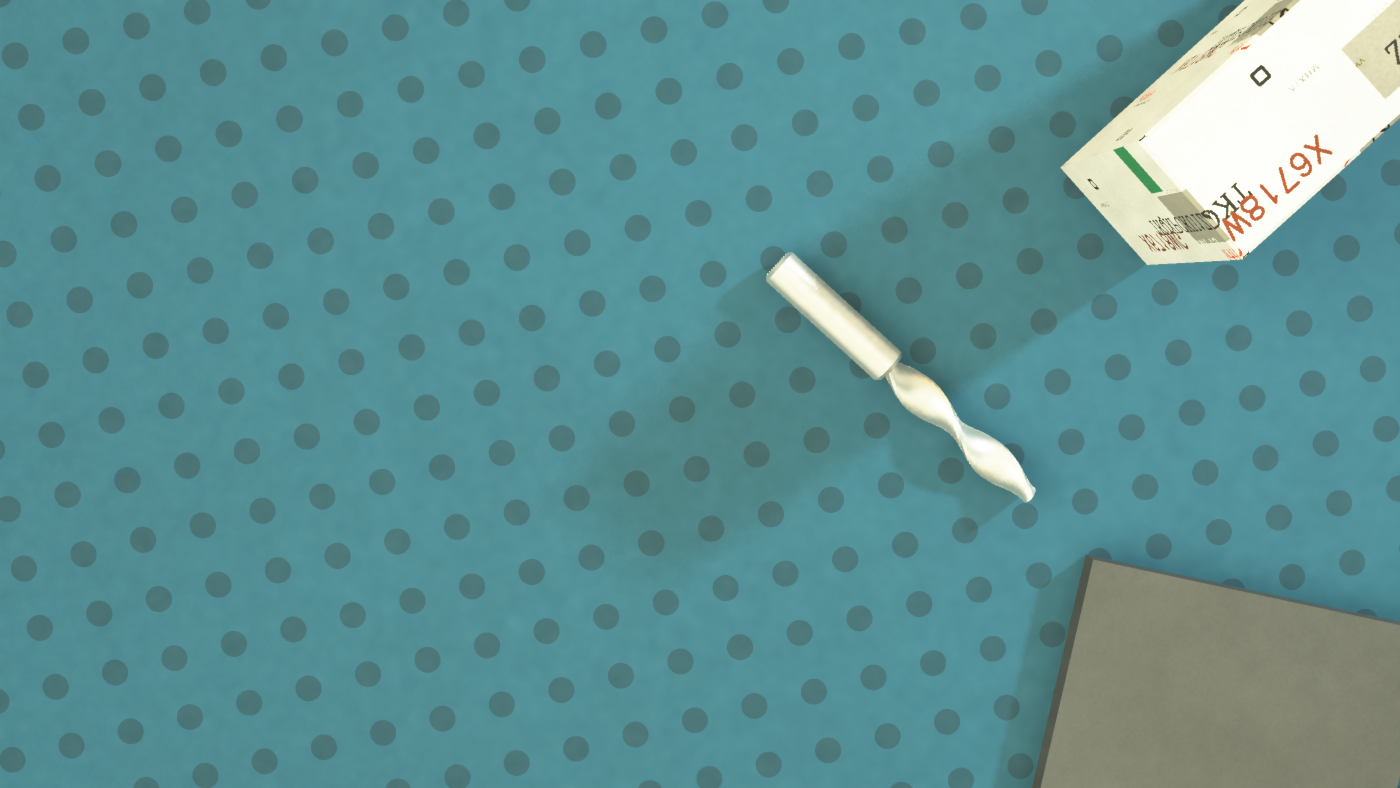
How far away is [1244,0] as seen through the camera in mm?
388

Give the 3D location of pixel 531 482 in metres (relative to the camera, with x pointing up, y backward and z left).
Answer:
(-0.020, -0.394, 0.039)

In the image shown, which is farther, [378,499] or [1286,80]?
[378,499]

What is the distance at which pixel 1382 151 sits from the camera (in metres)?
0.390

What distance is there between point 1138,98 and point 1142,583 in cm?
10.9

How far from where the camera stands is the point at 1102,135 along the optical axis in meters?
0.377

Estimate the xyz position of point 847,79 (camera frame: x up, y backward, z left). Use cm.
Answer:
(7.1, -38.9, -3.3)

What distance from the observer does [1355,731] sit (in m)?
0.390

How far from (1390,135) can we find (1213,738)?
14.3 cm

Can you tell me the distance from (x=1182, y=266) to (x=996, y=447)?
60mm

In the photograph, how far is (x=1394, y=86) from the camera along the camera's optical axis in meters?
0.320

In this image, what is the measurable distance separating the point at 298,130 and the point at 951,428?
0.163 m

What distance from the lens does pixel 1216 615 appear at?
0.389 m

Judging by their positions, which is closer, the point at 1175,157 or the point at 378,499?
the point at 1175,157

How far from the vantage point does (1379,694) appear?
0.390 meters

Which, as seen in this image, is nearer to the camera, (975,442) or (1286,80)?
(1286,80)

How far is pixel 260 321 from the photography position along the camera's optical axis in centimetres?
39.2

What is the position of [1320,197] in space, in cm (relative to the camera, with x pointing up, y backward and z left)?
(4.5, -39.1, -14.1)

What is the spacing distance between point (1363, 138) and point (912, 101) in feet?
0.341

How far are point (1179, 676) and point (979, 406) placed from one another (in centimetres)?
7.6

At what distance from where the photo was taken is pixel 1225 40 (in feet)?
1.147
